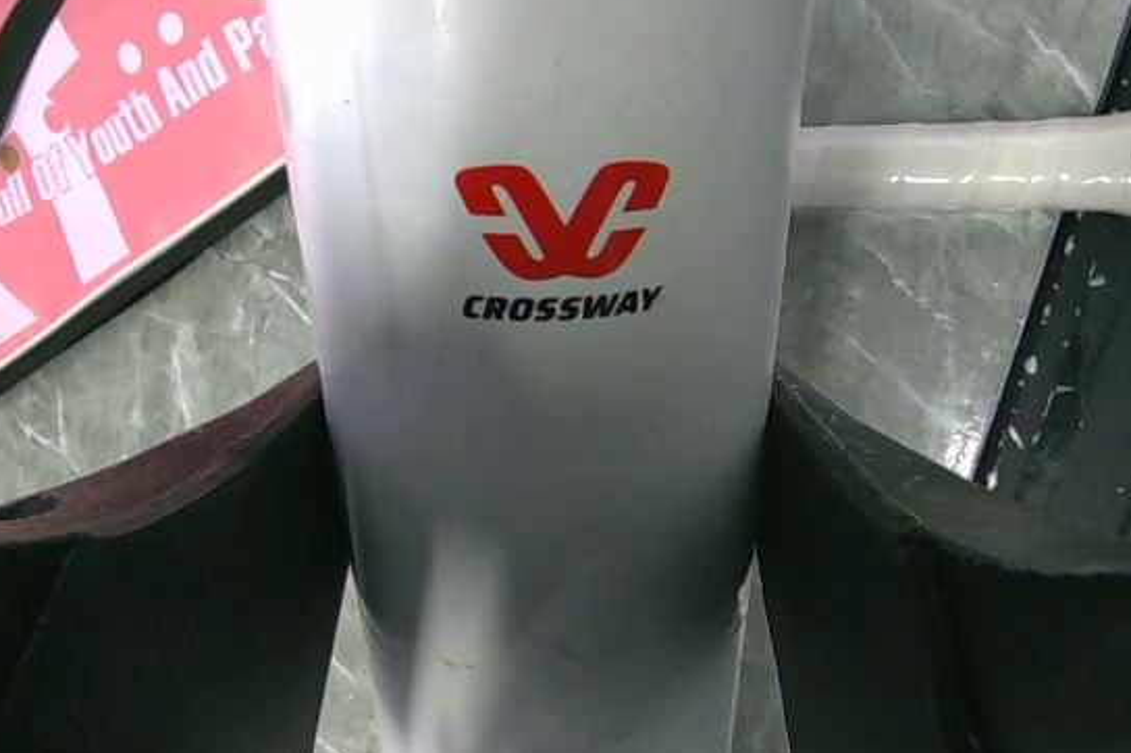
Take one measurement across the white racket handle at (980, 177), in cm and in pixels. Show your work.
True size ≈ 2.5 cm
Edge pixels: (980, 123), (980, 209)
Size in the image = 209 − 123 = 86 px
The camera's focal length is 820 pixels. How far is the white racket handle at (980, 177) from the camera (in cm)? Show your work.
Depth = focal length × true size / size in the image = 820 × 2.5 / 86 = 23.8 cm
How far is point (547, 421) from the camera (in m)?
0.088
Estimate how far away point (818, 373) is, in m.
0.272
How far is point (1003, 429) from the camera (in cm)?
25.5
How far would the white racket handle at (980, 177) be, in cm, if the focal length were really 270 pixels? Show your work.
Depth = focal length × true size / size in the image = 270 × 2.5 / 86 = 7.8 cm
